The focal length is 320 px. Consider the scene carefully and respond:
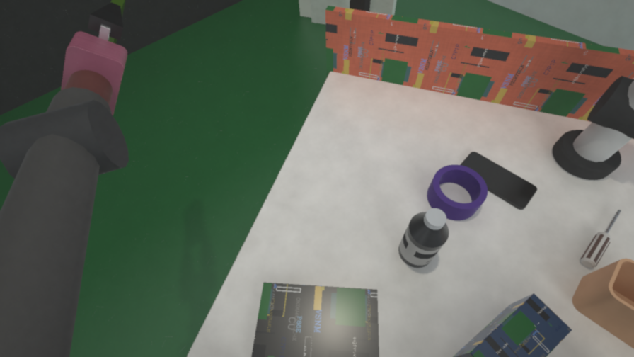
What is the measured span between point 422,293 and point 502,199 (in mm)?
264

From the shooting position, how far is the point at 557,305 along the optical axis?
52.9cm

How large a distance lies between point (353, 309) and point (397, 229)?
181mm

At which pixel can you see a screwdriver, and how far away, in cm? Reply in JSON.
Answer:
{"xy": [598, 246], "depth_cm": 56.0}

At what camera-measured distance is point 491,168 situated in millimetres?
674

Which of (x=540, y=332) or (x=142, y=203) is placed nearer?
(x=540, y=332)

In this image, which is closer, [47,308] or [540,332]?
[47,308]

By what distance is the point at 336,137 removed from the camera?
75.2 centimetres

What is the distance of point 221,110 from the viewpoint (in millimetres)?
1797

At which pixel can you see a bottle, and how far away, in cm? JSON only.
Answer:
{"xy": [424, 238], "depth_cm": 48.8}

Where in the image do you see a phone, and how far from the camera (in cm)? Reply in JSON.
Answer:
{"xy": [502, 180], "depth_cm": 65.7}

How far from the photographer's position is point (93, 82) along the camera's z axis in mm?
381

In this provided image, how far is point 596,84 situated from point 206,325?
0.913 meters

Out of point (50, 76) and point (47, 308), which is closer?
point (47, 308)

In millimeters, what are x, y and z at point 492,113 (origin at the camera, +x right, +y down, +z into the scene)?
(427, -158, 772)

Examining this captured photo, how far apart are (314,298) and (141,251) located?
1111 millimetres

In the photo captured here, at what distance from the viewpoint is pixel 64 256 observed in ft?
0.699

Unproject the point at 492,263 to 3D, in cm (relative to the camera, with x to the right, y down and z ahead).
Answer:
(31.7, 15.3, 57.2)

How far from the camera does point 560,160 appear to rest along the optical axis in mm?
672

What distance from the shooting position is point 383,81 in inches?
33.54
